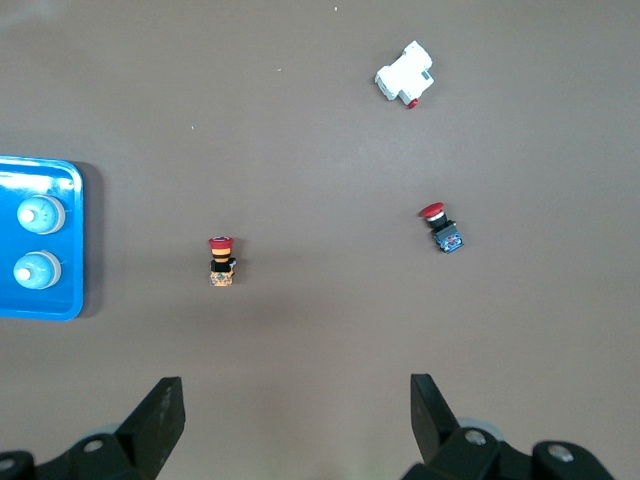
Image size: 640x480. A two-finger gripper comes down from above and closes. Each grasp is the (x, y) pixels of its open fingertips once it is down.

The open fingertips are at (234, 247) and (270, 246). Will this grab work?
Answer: No

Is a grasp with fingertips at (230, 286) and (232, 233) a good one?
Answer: Yes

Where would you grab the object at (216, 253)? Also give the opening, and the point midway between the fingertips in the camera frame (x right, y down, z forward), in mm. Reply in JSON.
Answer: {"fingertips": [[208, 260], [243, 260]], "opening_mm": 58, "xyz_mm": [-160, 31, 641]}

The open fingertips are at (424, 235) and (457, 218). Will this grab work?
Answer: Yes

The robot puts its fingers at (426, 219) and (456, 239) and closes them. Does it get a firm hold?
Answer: No

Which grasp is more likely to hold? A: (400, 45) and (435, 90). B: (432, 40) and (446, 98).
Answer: A

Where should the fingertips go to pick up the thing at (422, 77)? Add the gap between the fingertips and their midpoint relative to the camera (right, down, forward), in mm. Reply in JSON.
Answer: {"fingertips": [[396, 52], [412, 109]], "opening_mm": 90, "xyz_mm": [127, -250, 600]}

